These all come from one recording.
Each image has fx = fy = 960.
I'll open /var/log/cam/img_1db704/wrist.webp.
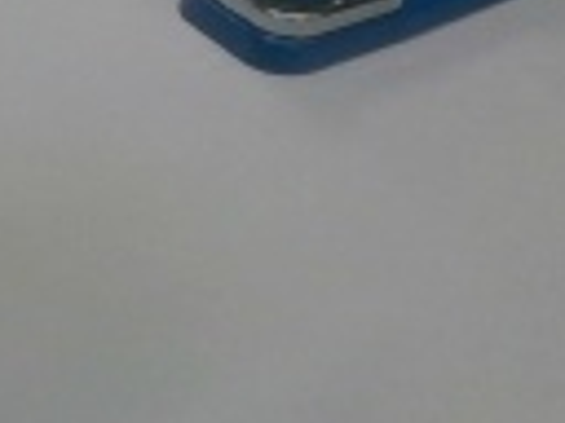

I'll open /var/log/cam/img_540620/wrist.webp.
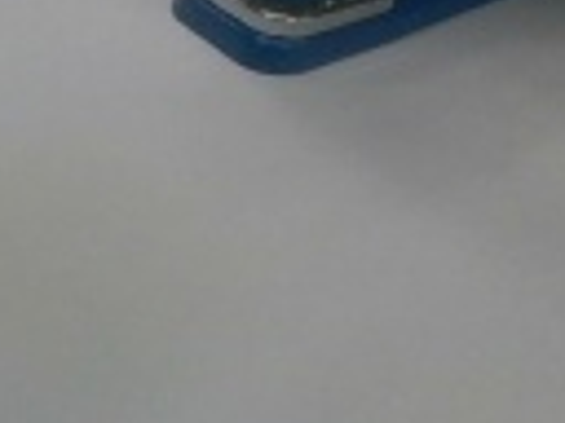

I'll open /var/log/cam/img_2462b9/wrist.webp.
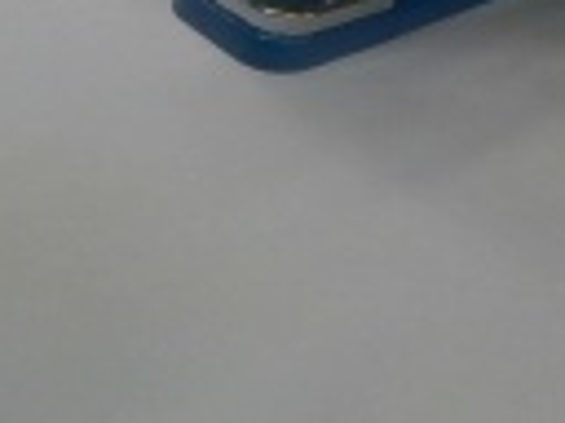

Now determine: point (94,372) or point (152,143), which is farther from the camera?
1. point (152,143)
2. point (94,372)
1. point (152,143)
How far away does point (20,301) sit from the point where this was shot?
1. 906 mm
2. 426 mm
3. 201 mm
3. 201 mm
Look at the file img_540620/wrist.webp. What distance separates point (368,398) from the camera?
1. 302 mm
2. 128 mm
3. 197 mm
3. 197 mm
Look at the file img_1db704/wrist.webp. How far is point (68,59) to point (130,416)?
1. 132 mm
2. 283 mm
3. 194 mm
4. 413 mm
1. 132 mm
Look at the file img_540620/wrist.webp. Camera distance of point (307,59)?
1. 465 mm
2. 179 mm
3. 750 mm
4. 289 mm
4. 289 mm
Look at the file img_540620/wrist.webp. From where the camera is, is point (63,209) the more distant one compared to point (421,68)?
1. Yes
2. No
2. No
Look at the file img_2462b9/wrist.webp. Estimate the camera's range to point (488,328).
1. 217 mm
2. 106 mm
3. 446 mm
1. 217 mm
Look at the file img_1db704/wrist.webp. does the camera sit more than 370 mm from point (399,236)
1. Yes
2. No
2. No
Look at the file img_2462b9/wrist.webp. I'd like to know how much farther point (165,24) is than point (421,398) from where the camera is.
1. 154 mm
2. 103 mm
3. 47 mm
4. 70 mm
2. 103 mm
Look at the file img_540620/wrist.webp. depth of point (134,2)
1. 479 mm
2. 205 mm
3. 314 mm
3. 314 mm
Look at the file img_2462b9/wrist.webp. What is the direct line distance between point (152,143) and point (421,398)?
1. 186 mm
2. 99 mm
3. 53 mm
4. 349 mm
2. 99 mm
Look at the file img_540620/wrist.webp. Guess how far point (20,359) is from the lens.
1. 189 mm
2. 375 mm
1. 189 mm
